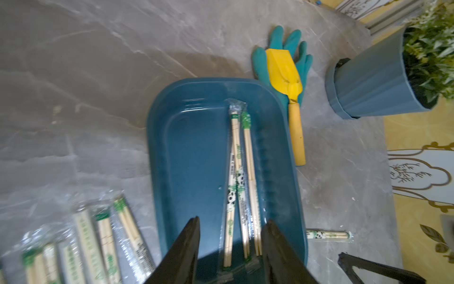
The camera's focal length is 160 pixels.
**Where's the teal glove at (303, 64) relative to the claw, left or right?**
Right

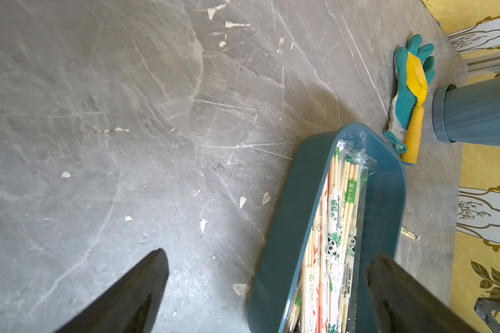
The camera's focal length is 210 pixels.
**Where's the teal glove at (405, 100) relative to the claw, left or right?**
Right

